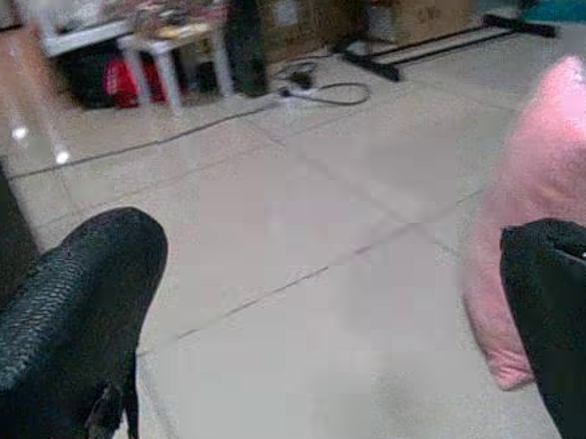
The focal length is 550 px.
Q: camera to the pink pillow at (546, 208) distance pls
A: about 612 millimetres
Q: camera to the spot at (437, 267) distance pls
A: about 966 millimetres
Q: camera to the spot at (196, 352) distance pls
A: about 881 millimetres
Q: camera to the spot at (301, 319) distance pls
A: about 905 millimetres
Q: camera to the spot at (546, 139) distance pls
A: about 604 millimetres
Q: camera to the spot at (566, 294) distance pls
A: about 79 millimetres
